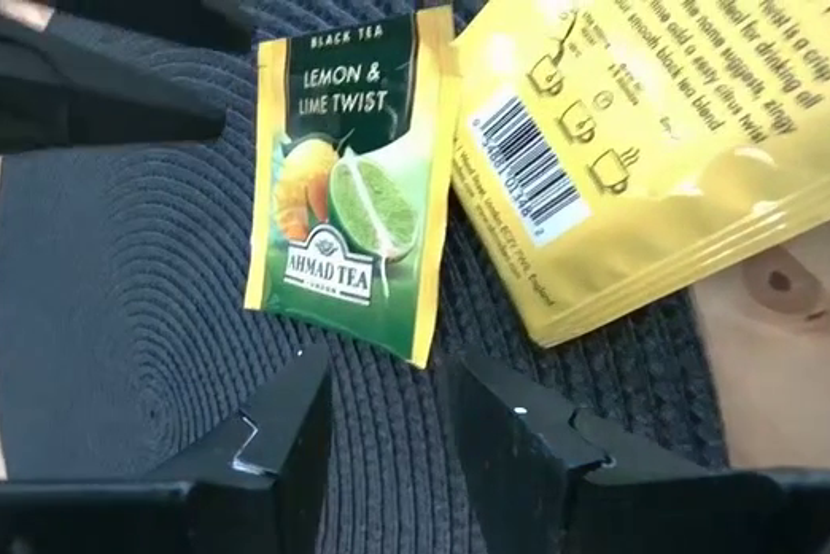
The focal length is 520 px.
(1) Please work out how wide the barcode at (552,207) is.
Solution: 1.0 centimetres
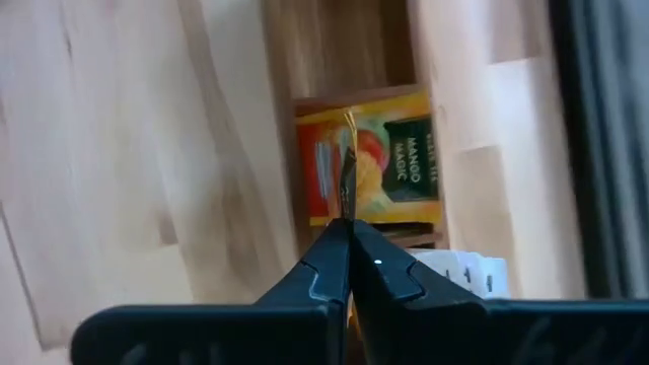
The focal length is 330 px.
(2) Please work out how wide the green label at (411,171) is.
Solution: 2.3 centimetres
